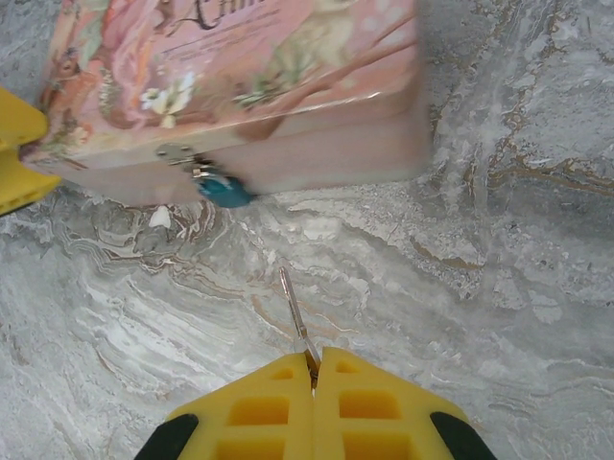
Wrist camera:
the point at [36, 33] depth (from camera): 44.8 cm
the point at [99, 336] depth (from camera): 27.8 cm
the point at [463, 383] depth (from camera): 18.1 cm
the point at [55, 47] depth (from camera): 24.9 cm
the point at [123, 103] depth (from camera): 20.6 cm
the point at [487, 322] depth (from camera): 18.4 cm
